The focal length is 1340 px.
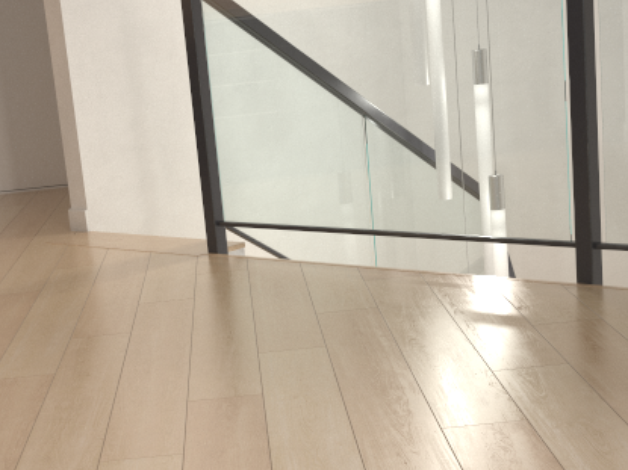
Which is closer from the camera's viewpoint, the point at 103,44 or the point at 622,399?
the point at 622,399

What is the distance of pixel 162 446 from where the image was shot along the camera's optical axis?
9.31 ft

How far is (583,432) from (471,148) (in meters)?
1.60

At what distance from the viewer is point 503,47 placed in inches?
159

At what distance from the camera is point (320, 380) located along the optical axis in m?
3.23

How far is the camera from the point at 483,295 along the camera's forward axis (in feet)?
12.9

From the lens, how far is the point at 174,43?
6.06m

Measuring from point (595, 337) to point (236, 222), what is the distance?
5.92ft

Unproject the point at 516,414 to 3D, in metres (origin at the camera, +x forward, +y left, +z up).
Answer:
(2.86, -0.43, -0.38)

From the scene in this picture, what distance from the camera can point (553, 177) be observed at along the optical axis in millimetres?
4004

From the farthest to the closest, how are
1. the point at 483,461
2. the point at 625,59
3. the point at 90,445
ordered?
the point at 625,59, the point at 90,445, the point at 483,461

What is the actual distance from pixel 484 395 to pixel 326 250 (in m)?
2.49

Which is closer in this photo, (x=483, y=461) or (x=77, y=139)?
(x=483, y=461)

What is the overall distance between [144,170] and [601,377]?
3.27 m

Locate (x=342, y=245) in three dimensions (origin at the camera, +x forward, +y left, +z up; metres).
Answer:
(5.53, -0.11, -0.05)

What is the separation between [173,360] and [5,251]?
213 centimetres

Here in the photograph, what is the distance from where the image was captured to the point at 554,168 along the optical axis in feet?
13.1

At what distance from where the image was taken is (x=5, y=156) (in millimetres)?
7241

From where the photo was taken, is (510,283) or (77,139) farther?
(77,139)

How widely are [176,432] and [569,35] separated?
1690 millimetres

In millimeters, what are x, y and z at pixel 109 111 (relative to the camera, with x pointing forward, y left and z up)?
(5796, 882, 534)

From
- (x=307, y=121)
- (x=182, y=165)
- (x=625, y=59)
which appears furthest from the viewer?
(x=182, y=165)

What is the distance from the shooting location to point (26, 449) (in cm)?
289
